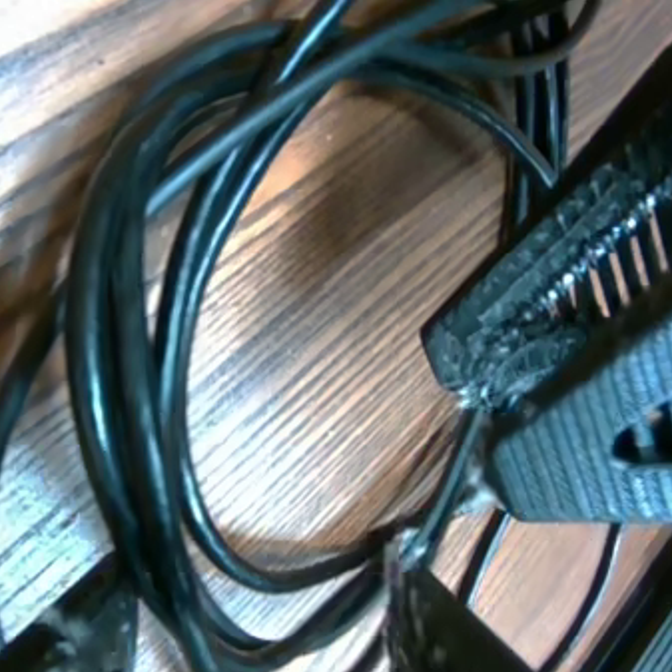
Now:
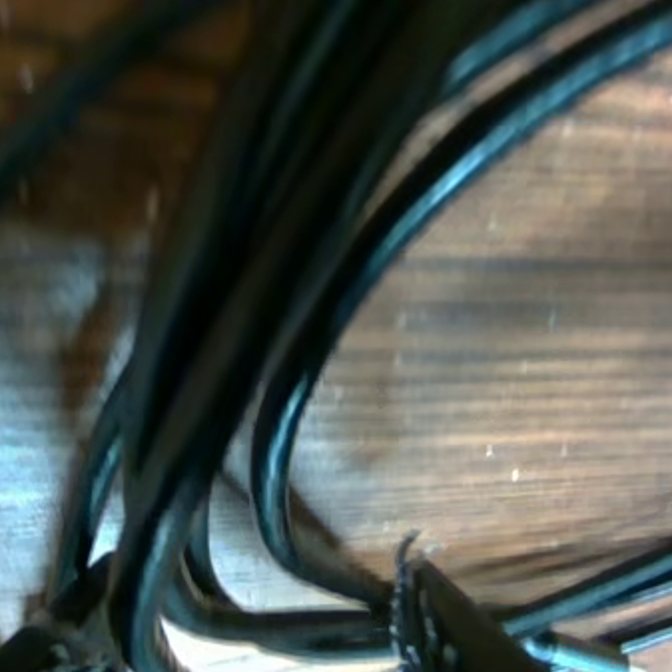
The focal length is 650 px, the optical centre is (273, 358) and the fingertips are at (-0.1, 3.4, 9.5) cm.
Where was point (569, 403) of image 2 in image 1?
[346, 376]
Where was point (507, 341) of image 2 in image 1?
[279, 380]
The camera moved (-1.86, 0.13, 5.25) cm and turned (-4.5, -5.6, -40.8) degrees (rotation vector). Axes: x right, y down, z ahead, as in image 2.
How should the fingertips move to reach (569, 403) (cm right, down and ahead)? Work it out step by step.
Match in image 1: (346, 376)
Lens distortion: small
Corrected for the turn = (346, 376) rotated by (4.5, 5.6, 40.8) degrees = (393, 395)
Disparity in x = 393 − 569 = -176 px
Pixels from centre = 393 − 273 = 120 px
Depth = (focal length × move right − pixels from centre × move ahead) / disparity = (650 × (-1.86) − 120 × 5.25) / (-176) = (-1209 − 630) / (-176) = -1839 / (-176) = 10.4 cm
Right of the camera = (x − centre x) × depth / focal length = (569 − 273) × 10.4 / 650 = 4.7 cm
Down from the camera = (y − centre y) × depth / focal length = (403 − 358) × 10.4 / 650 = 0.7 cm
Offset = (right, down, depth) − fingertips = (4.7, 0.7, 10.4) − (-0.1, 3.4, 9.5) = (4.8, -2.7, 0.9) cm
Between the fingers? no
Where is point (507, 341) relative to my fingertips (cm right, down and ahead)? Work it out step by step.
Match in image 1: (279, 380)
Lens distortion: small
Corrected for the turn = (279, 380) rotated by (4.5, 5.6, 40.8) degrees = (339, 353)
Disparity in x = 339 − 507 = -168 px
Pixels from centre = 339 − 273 = 66 px
Depth = (focal length × move right − pixels from centre × move ahead) / disparity = (650 × (-1.86) − 66 × 5.25) / (-168) = (-1209 − 346.5) / (-168) = -1555.5 / (-168) = 9.3 cm
Right of the camera = (x − centre x) × depth / focal length = (507 − 273) × 9.3 / 650 = 3.3 cm
Down from the camera = (y − centre y) × depth / focal length = (341 − 358) × 9.3 / 650 = -0.2 cm
Offset = (right, down, depth) − fingertips = (3.3, -0.2, 9.3) − (-0.1, 3.4, 9.5) = (3.4, -3.6, -0.2) cm
Between the fingers? no
